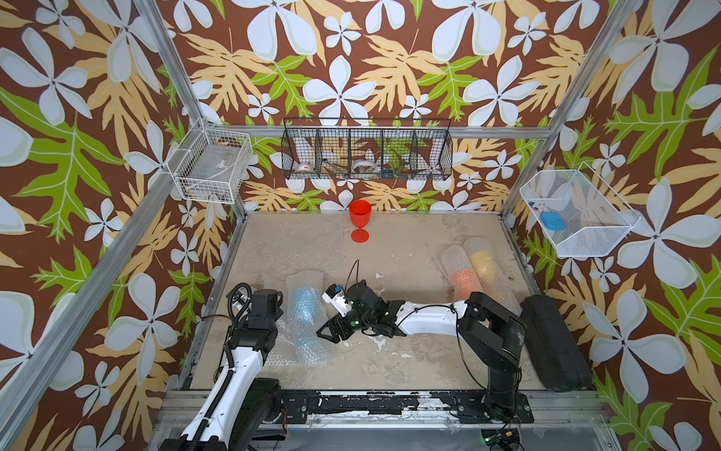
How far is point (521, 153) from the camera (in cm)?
104.2
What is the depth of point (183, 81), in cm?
81.5
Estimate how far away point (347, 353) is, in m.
0.855
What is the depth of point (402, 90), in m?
0.863
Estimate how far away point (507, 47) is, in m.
0.772
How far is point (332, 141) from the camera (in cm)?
95.8
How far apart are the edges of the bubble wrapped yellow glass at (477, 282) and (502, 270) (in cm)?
9.5
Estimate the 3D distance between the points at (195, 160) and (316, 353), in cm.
70.6
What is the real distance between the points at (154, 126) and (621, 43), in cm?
125.5
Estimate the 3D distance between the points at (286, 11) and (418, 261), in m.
0.870
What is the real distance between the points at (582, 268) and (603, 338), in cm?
19.8
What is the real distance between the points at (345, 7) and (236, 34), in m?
0.306
